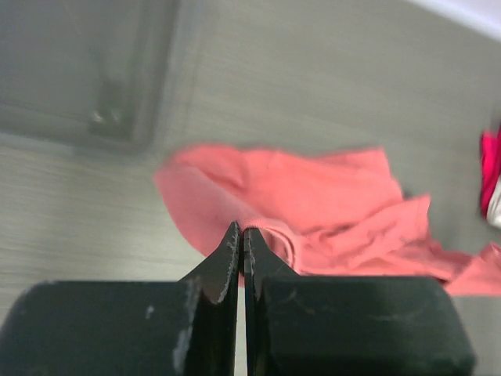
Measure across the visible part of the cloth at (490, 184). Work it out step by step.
True size ~ 19.3 cm
Endpoints: (490, 131), (490, 223)
Size in the image = 223 - 131 = 92 px
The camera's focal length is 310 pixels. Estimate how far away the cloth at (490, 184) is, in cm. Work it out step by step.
Depth = focal length * true size / size in the image = 310 * 19.3 / 92 = 65.0 cm
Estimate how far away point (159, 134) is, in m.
0.441
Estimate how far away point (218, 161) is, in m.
0.443
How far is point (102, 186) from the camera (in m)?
0.416
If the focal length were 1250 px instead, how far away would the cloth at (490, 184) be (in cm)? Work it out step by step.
Depth = focal length * true size / size in the image = 1250 * 19.3 / 92 = 262.2 cm
